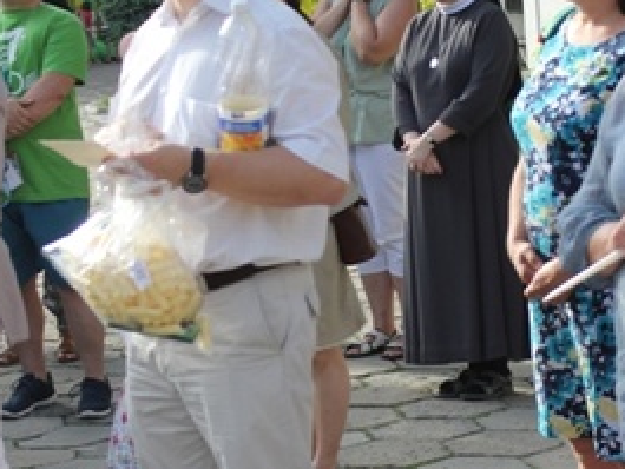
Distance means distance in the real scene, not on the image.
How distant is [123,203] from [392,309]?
517 centimetres

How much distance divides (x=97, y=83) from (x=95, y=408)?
87.1 ft

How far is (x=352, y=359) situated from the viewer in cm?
923

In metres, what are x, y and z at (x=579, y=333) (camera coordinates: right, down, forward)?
(0.61, 0.23, 4.64)

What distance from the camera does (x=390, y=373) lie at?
8884mm

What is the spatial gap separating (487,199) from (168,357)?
3.70 m

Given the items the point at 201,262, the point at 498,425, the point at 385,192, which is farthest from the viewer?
the point at 385,192

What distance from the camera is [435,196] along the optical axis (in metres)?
8.06

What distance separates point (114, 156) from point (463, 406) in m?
4.02

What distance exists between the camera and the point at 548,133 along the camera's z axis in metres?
4.75

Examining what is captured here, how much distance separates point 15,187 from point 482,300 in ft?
6.44

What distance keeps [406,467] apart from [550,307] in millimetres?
2509

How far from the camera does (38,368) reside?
28.4 feet

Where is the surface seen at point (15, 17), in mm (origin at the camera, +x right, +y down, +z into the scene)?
(-1194, -873, 8314)

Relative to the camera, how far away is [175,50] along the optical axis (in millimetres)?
4514

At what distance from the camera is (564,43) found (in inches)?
193

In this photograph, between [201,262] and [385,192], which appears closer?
[201,262]

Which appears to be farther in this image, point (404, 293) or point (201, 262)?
point (404, 293)

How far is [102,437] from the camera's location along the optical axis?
804 centimetres

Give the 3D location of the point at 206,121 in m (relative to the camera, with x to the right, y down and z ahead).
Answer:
(-0.23, -0.24, 4.38)

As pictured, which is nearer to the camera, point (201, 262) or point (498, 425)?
point (201, 262)

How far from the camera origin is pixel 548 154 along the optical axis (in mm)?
4772

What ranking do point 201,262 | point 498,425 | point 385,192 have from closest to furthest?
1. point 201,262
2. point 498,425
3. point 385,192
